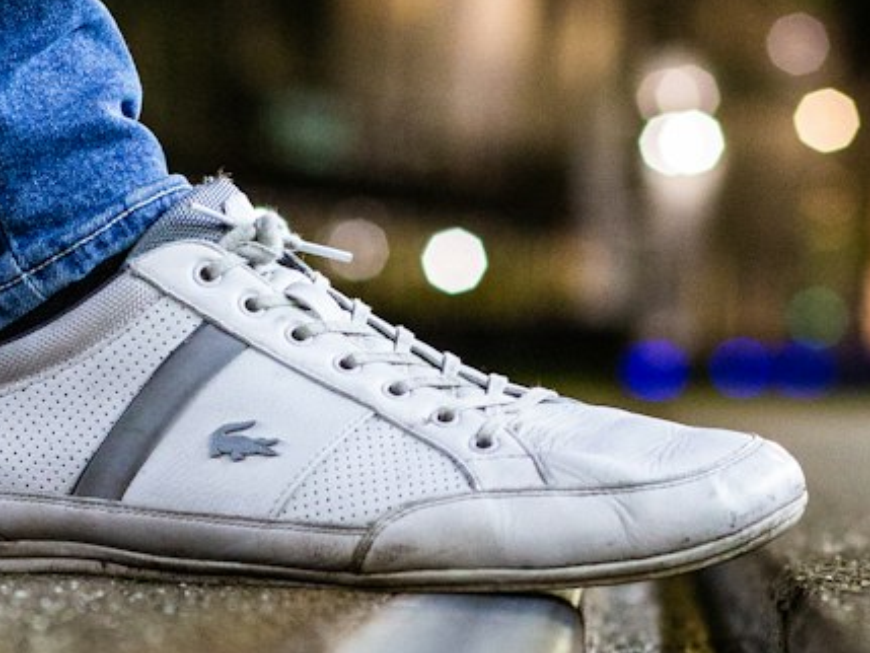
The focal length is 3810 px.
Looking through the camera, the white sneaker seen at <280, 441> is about 46 in away.
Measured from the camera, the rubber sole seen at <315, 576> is 45 in away.
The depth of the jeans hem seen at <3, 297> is 46 in.
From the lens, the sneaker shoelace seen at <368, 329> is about 47 in away.
